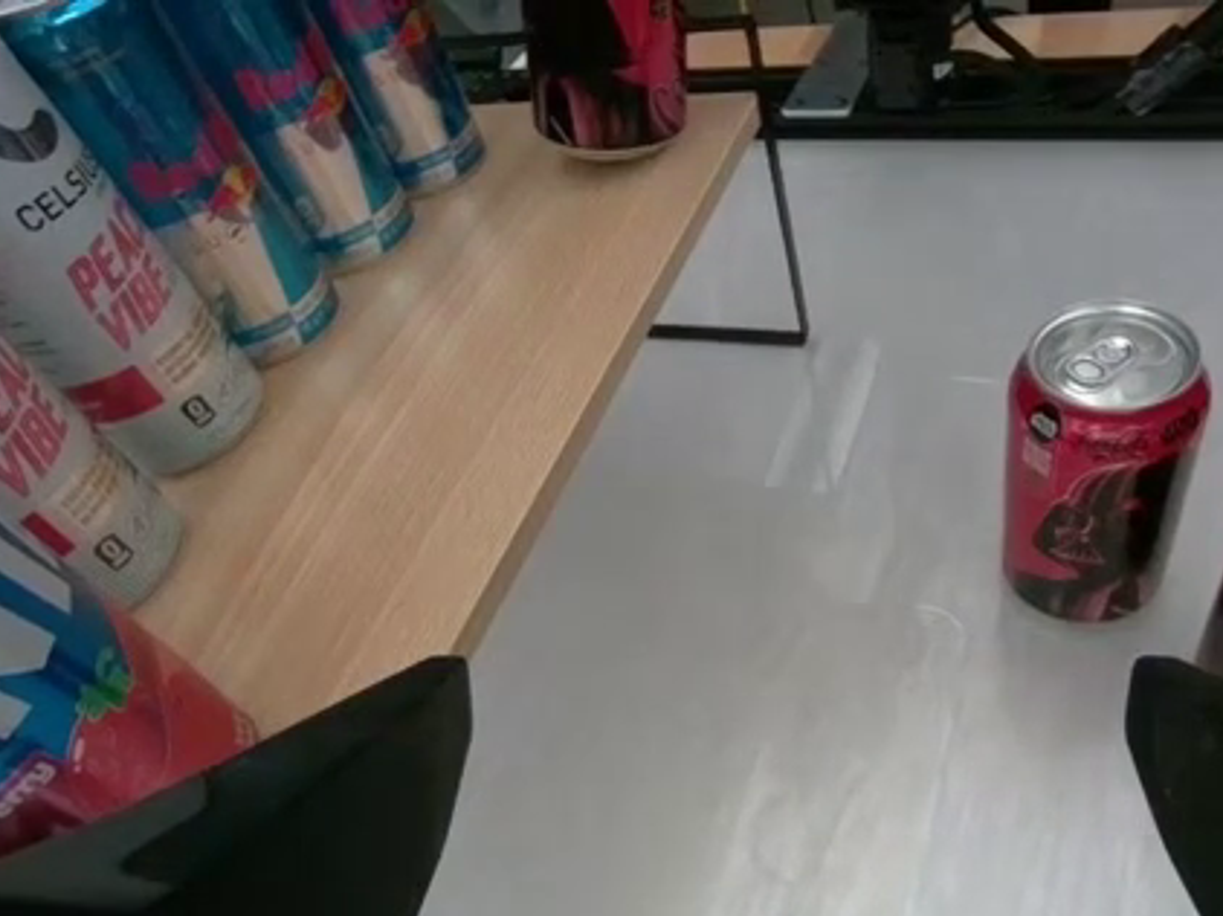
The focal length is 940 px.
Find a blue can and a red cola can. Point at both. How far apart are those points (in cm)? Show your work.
Blue can: at (94, 47), depth ~ 27.4 cm
Red cola can: at (610, 62), depth ~ 35.5 cm
Offset in the image plane ~ 14.9 cm
Depth offset = 35.5 - 27.4 = 8.1 cm
Distance = sqrt(offset in the image plane**2 + depth offset**2) = sqrt(14.9**2 + 8.1**2) = 17.0 cm
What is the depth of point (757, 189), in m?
0.634
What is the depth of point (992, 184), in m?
0.583
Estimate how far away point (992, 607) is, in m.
0.401
